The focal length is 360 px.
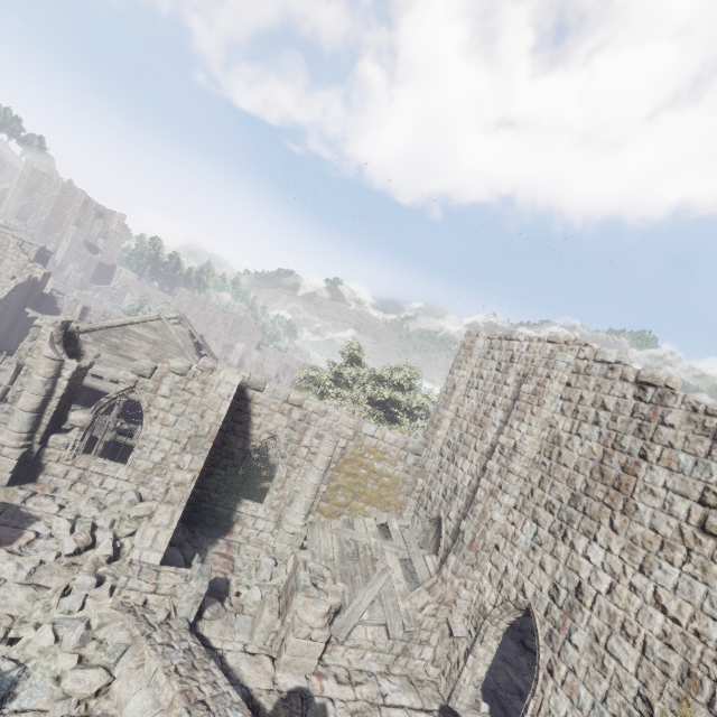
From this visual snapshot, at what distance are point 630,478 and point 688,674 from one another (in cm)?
371

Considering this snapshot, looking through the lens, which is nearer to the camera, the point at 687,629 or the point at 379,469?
the point at 687,629

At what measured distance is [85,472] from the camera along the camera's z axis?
12680 millimetres

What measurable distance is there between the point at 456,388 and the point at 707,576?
1017 centimetres

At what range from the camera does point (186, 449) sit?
10.8 meters

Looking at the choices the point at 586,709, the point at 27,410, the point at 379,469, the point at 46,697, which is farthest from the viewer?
the point at 379,469

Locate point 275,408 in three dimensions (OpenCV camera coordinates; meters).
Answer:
(-3.34, 2.00, 14.35)

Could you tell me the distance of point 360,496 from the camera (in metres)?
15.8

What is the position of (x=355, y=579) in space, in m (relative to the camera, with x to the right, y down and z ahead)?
(-0.10, 7.80, 12.64)

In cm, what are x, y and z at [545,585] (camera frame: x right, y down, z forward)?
(504, 613, 969)

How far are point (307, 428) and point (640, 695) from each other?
1153 cm

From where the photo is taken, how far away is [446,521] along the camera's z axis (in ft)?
46.2

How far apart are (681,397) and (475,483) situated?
7014mm

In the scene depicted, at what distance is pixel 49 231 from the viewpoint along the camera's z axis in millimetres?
78750

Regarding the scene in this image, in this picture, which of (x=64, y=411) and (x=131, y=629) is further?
(x=64, y=411)

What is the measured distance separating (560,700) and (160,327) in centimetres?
2236

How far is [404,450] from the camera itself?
1620 centimetres

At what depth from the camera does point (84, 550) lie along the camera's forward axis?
10.2 metres

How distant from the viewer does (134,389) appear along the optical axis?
12.9m

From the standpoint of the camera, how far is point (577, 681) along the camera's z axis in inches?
322

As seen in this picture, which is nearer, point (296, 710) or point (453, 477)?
point (296, 710)

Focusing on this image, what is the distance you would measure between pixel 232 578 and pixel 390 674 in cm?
572

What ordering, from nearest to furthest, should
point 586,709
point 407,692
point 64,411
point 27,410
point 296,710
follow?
point 586,709
point 296,710
point 407,692
point 27,410
point 64,411
